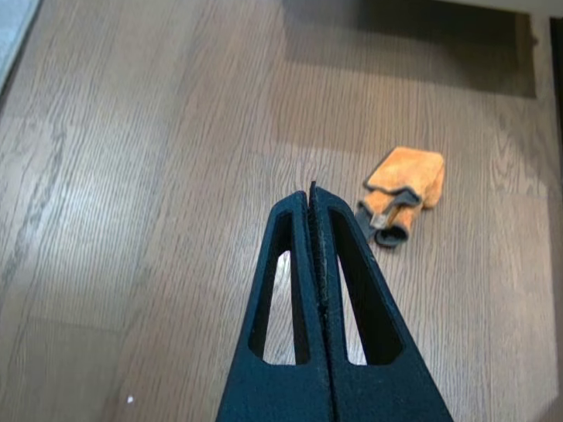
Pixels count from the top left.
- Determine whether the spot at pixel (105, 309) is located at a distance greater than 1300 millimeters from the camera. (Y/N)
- N
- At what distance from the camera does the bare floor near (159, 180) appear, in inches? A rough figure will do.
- That's 29 inches.
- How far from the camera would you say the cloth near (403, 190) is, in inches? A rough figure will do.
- It's 28 inches away.
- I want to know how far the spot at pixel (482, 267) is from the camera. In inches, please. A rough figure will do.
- Close to 29 inches.
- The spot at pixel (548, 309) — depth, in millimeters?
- It's about 727 millimeters away.
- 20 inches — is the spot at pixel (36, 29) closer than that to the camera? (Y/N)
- N
